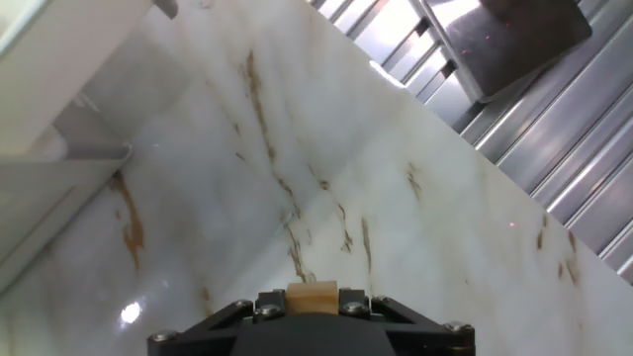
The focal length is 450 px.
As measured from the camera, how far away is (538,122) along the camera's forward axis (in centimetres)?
37.4

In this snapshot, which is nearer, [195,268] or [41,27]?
[41,27]

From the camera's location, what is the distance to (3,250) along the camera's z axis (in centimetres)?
35.4

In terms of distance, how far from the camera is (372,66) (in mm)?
374

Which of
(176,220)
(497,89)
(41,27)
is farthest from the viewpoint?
(176,220)

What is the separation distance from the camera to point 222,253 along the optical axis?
38.3 cm

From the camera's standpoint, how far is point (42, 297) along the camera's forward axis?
39.0 centimetres

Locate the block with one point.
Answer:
[311, 296]

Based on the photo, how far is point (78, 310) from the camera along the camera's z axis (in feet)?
1.28

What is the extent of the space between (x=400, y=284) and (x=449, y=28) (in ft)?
0.70

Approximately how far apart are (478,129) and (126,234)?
1.025 ft

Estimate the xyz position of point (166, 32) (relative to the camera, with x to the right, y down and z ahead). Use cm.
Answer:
(-12.9, -11.9, 37.8)

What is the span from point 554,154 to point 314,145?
0.20m

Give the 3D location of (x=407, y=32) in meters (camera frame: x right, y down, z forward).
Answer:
(0.074, -0.119, 0.375)

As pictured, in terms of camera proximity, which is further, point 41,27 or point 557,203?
point 557,203

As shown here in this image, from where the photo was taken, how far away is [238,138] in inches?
14.93

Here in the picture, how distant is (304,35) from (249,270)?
0.20 m

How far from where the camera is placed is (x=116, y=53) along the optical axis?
38.0 cm
